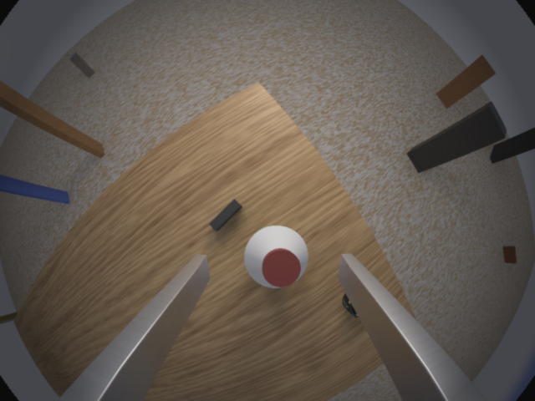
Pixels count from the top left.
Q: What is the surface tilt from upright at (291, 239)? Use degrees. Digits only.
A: 30
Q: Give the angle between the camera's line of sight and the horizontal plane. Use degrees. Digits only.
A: 83
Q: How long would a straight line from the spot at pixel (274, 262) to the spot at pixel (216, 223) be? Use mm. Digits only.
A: 179
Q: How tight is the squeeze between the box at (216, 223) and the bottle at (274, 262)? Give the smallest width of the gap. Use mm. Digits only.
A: 46
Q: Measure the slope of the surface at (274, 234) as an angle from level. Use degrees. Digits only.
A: 60
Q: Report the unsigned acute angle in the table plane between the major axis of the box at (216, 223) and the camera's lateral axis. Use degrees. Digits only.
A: 45
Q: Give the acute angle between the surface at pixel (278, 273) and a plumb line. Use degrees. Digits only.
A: 90
